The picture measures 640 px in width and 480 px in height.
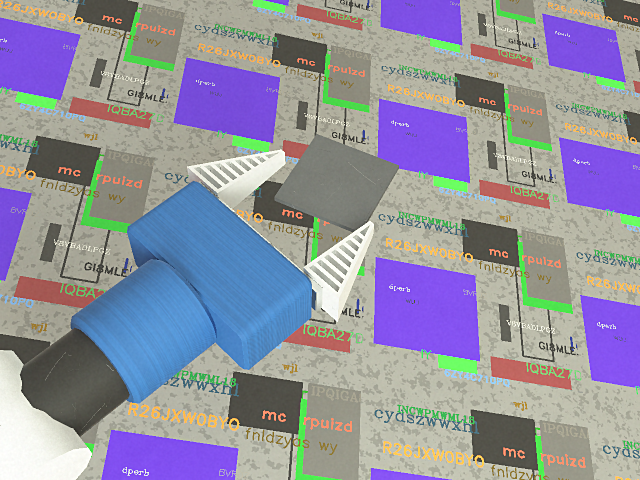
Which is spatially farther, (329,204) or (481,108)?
(481,108)

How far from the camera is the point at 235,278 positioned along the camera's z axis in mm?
558

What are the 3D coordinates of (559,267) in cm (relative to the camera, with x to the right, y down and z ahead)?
(22.4, 2.6, 85.5)

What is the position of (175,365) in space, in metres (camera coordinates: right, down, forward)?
(-0.086, 0.075, 0.547)

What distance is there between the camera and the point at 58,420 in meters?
0.511

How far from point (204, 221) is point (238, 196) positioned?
2.11 inches

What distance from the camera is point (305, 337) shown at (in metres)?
0.746

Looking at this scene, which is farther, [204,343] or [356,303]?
[356,303]

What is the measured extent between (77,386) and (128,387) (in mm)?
30

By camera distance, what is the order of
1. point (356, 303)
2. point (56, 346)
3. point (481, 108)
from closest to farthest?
point (56, 346)
point (356, 303)
point (481, 108)

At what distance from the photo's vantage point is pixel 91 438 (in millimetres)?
657

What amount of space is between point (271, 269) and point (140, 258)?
94 mm

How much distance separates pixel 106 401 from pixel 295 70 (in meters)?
0.482

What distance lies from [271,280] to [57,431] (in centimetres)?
15.0

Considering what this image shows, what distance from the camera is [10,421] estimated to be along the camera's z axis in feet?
1.619

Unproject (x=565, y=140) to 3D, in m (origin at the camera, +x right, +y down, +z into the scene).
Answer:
(0.256, -0.104, 0.956)

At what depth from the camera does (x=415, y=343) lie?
76.8 centimetres

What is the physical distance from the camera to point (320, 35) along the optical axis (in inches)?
37.73

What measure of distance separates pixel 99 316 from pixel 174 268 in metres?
0.056

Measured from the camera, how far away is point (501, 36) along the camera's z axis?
1.029m

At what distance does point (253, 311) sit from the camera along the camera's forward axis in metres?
0.545

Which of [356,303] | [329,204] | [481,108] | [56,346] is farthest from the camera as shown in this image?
[481,108]
